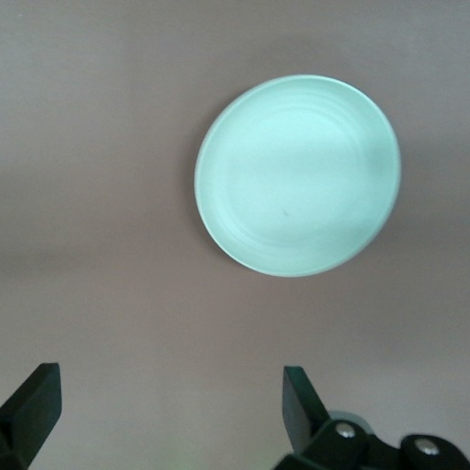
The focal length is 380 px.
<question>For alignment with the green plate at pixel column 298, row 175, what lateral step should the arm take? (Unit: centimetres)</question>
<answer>right by 12.6</answer>
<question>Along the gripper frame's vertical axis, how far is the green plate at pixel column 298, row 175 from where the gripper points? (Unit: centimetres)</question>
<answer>up by 9.7</answer>
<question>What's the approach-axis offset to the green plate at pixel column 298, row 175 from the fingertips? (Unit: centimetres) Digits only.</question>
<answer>28.5</answer>
